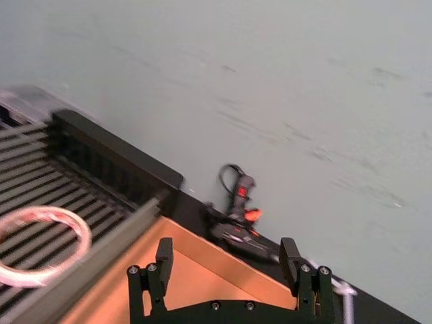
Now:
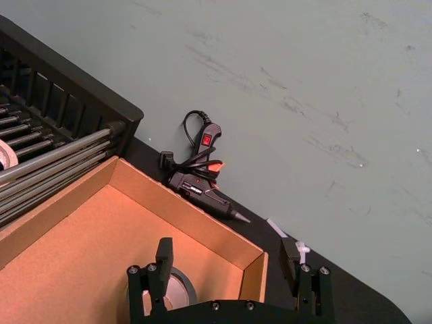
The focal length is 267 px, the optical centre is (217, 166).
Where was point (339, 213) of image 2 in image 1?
[381, 252]
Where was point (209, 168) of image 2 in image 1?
[247, 218]
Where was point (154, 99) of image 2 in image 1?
[193, 157]
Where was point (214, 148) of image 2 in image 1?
[249, 199]
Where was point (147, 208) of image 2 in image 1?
[193, 260]
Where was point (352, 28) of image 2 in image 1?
[366, 82]
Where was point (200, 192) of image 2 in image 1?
[240, 241]
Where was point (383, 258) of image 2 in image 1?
out of view
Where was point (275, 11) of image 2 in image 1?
[291, 75]
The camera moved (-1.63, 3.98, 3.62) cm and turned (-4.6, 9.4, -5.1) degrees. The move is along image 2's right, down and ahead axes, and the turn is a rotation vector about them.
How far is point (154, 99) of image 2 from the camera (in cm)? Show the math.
Same point in image 1: (193, 157)
Lens distortion: small
Corrected for the turn = (193, 157) rotated by (4.6, -9.4, 5.1) degrees = (149, 131)
Shift in y = 131 − 99 = 32 px
Pixels from centre = 131 − 166 = -35 px
Depth = (focal length × move down − pixels from centre × move ahead) / shift = (267 × 3.98 − (-35) × 3.62) / 32 = (1062.66 − (-126.7)) / 32 = 1189.36 / 32 = 37.2 cm
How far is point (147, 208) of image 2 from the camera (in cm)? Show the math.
Same point in image 1: (193, 260)
Lens distortion: small
Corrected for the turn = (193, 260) rotated by (4.6, -9.4, 5.1) degrees = (141, 235)
Shift in y = 235 − 208 = 27 px
Pixels from centre = 235 − 166 = 69 px
Depth = (focal length × move down − pixels from centre × move ahead) / shift = (267 × 3.98 − 69 × 3.62) / 27 = (1062.66 − 249.78) / 27 = 812.88 / 27 = 30.1 cm
